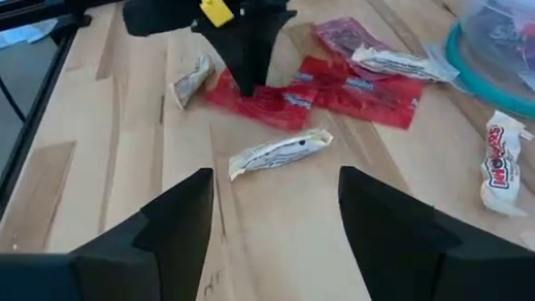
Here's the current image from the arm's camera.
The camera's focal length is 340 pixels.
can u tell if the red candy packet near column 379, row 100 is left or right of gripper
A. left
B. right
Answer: B
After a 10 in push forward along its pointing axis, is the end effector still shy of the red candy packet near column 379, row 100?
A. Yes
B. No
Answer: B
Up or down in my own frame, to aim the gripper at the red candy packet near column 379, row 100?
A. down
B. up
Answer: A
